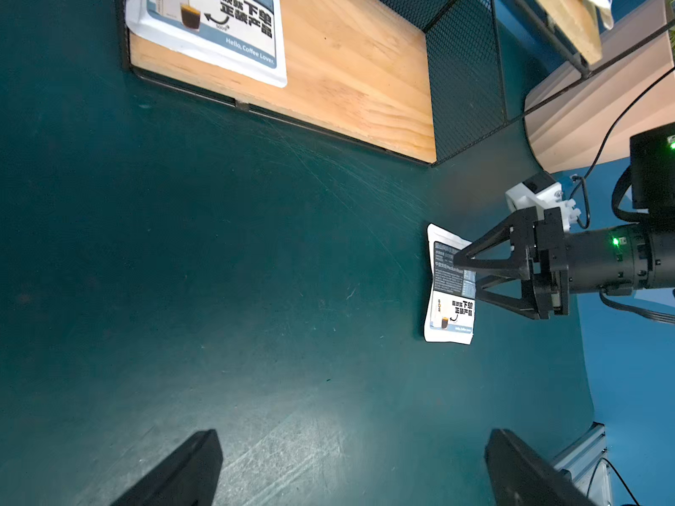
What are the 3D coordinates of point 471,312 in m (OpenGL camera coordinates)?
(0.165, -0.069, -0.337)

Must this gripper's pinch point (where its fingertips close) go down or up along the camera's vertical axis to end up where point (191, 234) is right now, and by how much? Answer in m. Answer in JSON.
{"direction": "up", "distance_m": 0.066}

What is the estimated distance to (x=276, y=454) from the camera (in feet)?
0.668

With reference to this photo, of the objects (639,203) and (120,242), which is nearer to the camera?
(120,242)

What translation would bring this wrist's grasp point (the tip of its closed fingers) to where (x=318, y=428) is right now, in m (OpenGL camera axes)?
(-0.021, -0.077, -0.130)

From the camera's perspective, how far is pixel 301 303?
23.0 centimetres

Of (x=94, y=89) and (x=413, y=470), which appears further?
(x=413, y=470)

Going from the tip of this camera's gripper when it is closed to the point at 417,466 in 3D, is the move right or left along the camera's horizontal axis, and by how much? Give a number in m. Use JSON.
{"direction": "right", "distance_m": 0.074}

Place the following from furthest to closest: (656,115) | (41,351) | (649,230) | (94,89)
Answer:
(656,115) → (649,230) → (94,89) → (41,351)

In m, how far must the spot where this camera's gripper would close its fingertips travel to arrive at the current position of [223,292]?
0.141

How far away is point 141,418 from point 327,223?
6.99 inches

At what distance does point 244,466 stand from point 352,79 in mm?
309

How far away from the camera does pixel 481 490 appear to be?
1.027 ft

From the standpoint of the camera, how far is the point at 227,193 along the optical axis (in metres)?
0.213

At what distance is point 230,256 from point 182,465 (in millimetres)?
150

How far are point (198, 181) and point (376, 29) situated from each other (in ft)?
0.767

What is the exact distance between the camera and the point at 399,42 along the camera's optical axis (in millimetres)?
312

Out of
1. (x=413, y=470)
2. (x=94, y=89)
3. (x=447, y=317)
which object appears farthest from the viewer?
(x=447, y=317)

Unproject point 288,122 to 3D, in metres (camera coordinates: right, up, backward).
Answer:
(-0.040, 0.101, -0.245)

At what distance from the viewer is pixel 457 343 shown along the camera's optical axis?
323mm

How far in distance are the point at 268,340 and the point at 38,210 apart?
5.69 inches

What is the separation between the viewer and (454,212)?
35.2 centimetres

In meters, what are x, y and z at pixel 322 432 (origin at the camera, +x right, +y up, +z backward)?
(-0.012, -0.136, -0.224)

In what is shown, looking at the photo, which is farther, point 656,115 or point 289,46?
point 656,115

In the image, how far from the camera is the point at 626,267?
0.216 metres

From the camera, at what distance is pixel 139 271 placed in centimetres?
18.0

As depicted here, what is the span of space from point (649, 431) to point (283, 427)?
67.5 cm
